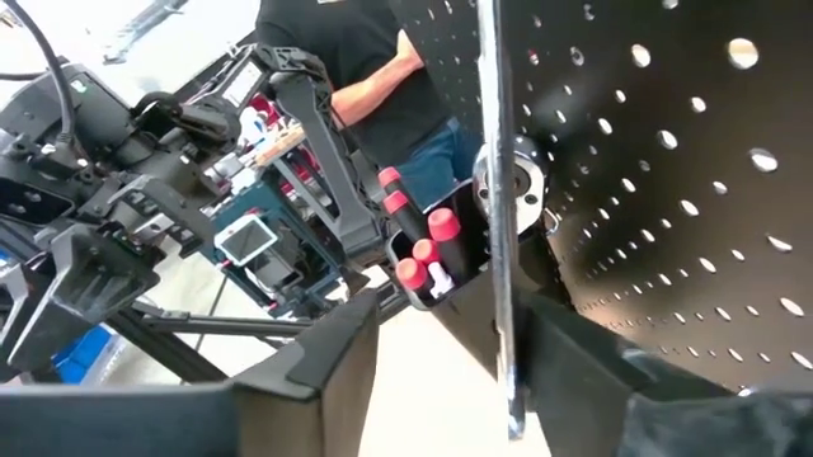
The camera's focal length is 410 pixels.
### Is it an upward or downward move in the gripper's image to point at the ratchet @ (x=498, y=191)?
That's a move up.

### Work out how far left or right the ratchet @ (x=498, y=191) is from the claw. Give it in centimetres.
It's 0.9cm right.

